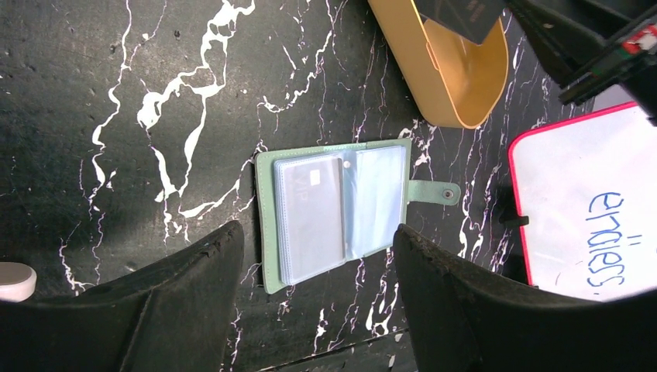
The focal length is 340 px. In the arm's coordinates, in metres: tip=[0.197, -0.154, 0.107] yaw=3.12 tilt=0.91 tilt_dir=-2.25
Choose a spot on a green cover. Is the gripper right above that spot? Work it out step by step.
Green cover: at (423, 190)
Spot straight below the gripper: (231, 193)
Error right in the image ≈ 0.195 m
Error up in the image ≈ -0.021 m
Image right, in the arm's axes = (cos(yaw), sin(yaw)) = (cos(3.12), sin(3.12)) = (-1.000, 0.022)
Image up, in the arm's axes = (-sin(yaw), cos(yaw)) = (-0.022, -1.000)
Move = error right × image right + error up × image up = 0.195 × (-1.000, 0.022) + (-0.021) × (-0.022, -1.000) = (-0.195, 0.025) m
Goal = tip + move = (0.197, -0.154) + (-0.195, 0.025) = (0.002, -0.129) m
Distance to move = √((-0.195)² + 0.025²) = 0.197 m
Lined up (within 0.02 m)? 0.197 ≥ 0.02, so no
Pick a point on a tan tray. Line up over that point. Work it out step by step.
Tan tray: at (455, 70)
Spot straight below the gripper: (231, 193)
Error right in the image ≈ 0.240 m
Error up in the image ≈ 0.098 m
Image right, in the arm's axes = (cos(yaw), sin(yaw)) = (cos(3.12), sin(3.12)) = (-1.000, 0.022)
Image up, in the arm's axes = (-sin(yaw), cos(yaw)) = (-0.022, -1.000)
Move = error right × image right + error up × image up = 0.240 × (-1.000, 0.022) + 0.098 × (-0.022, -1.000) = (-0.242, -0.093) m
Goal = tip + move = (0.197, -0.154) + (-0.242, -0.093) = (-0.045, -0.247) m
Distance to move = √((-0.242)² + (-0.093)²) = 0.259 m
Already lined up (within 0.02 m)? 0.259 ≥ 0.02, so no
